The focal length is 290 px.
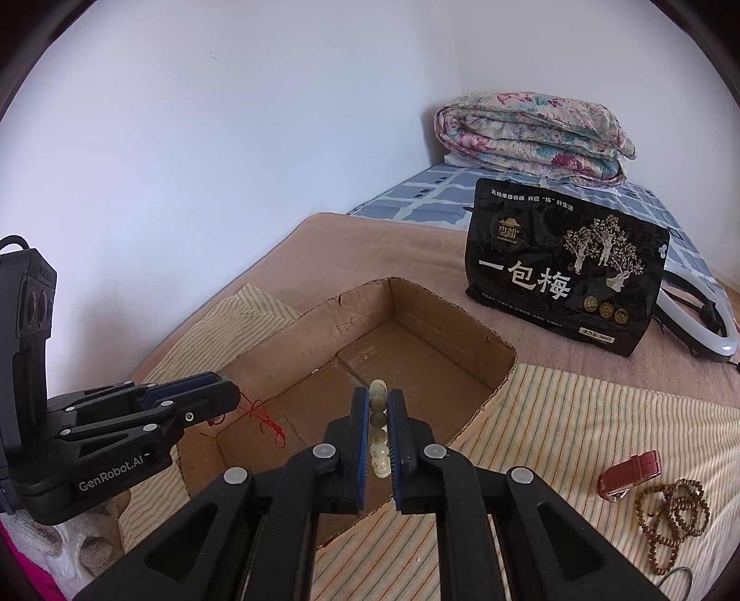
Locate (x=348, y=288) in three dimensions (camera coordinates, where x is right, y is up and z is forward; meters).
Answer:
(-0.033, 0.047, 0.403)

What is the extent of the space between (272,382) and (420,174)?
0.910m

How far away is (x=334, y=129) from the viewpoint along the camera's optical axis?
0.567m

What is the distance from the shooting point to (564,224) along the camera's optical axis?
0.236 metres

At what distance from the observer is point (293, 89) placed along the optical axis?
43.4cm

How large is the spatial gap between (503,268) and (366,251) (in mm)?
250

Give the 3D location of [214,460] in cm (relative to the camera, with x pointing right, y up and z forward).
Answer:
(-14.5, -12.9, 21.2)

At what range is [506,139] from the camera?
2.506 feet

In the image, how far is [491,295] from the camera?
1.062 feet

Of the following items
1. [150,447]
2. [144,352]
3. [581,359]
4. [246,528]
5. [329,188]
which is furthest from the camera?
[329,188]

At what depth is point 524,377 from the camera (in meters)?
0.246

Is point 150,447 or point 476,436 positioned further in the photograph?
point 476,436

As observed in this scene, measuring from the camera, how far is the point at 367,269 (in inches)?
17.14

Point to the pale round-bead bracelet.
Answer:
[378,416]

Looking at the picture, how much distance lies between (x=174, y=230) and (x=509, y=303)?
19.92 inches

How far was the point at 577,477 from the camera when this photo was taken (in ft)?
0.529

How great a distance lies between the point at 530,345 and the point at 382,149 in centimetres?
71.6

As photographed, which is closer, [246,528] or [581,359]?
[246,528]
